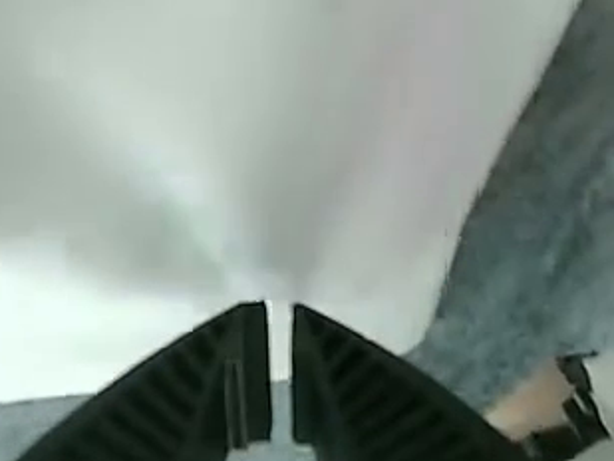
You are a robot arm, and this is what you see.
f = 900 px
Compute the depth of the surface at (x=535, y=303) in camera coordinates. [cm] roughly 16.4 centimetres
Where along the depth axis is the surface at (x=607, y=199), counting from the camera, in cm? roughly 15.0 centimetres
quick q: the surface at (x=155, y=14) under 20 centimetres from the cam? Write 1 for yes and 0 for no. 1
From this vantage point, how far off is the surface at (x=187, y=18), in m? roughly 0.102 metres
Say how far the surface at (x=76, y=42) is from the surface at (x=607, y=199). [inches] roughly 3.6 inches
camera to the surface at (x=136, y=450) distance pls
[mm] roughly 101 millimetres
